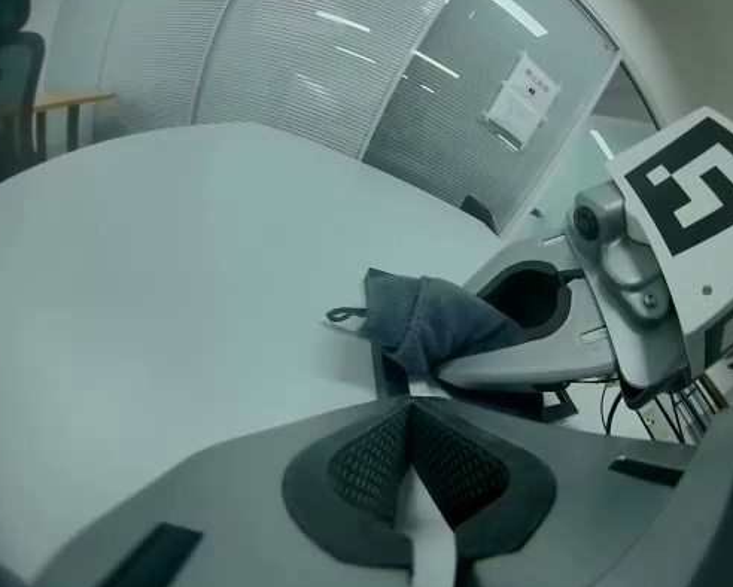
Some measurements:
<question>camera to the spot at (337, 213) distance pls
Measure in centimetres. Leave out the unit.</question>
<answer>29.4</answer>
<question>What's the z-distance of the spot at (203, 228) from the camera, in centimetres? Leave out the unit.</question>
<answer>17.1</answer>
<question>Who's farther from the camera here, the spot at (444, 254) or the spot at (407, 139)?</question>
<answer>spot at (407, 139)</answer>
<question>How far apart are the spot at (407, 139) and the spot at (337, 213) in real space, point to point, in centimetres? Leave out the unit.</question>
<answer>121.1</answer>
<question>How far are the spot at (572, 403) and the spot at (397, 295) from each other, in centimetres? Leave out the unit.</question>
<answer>24.1</answer>
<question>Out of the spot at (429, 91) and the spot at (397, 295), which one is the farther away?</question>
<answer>spot at (429, 91)</answer>
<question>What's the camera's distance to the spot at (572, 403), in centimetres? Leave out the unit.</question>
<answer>16.6</answer>
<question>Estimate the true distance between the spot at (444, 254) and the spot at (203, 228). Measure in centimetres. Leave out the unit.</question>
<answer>31.0</answer>
